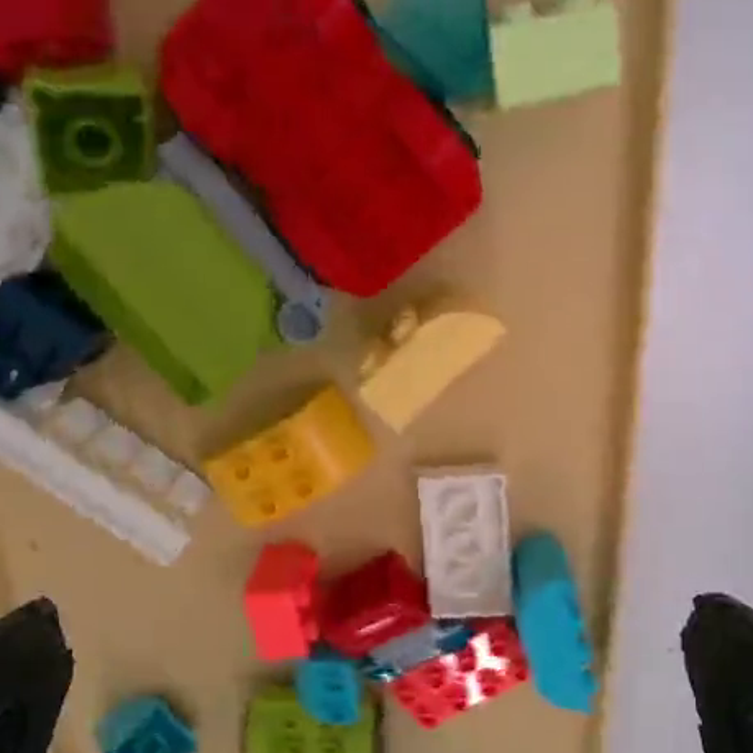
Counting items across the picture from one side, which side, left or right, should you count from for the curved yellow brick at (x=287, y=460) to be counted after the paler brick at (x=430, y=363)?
Right.
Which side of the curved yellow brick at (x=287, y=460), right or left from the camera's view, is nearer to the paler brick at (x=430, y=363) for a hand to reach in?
Right.
